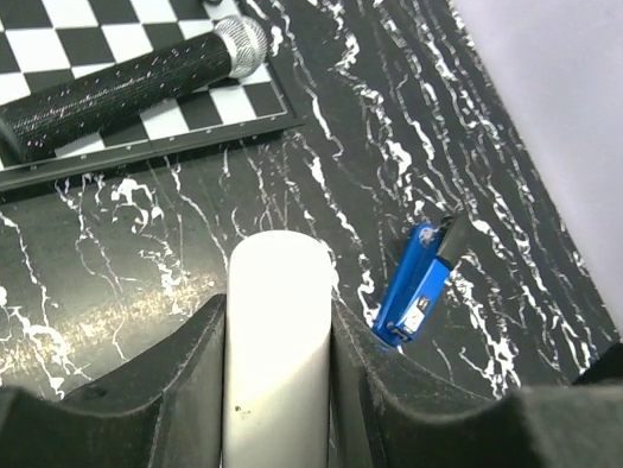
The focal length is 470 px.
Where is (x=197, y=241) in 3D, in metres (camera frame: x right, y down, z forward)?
(-0.096, 0.007, 0.387)

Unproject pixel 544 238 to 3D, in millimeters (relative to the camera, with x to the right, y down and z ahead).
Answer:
(320, 6, 656)

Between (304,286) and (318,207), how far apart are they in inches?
13.73

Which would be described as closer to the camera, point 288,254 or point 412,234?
point 288,254

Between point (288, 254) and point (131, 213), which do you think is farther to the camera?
point (131, 213)

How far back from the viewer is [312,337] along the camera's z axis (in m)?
0.120

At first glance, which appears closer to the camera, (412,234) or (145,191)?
(145,191)

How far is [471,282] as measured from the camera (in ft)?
1.803

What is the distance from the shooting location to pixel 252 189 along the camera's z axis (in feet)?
1.420

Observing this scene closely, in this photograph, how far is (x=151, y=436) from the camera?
0.063 metres

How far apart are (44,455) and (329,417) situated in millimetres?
93

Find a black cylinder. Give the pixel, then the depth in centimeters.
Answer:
(126,82), 33.8 centimeters

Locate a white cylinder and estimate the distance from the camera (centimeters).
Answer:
(278, 260), 12.2 centimeters

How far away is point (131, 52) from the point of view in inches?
15.26

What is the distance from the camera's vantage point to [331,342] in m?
0.125

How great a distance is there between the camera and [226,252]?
1.306 ft

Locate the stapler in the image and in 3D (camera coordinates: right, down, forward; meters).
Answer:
(418, 286), at (0.101, 0.050, 0.446)

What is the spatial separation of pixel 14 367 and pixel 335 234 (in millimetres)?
295

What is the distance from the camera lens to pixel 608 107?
0.640m

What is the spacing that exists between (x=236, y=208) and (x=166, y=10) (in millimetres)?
192
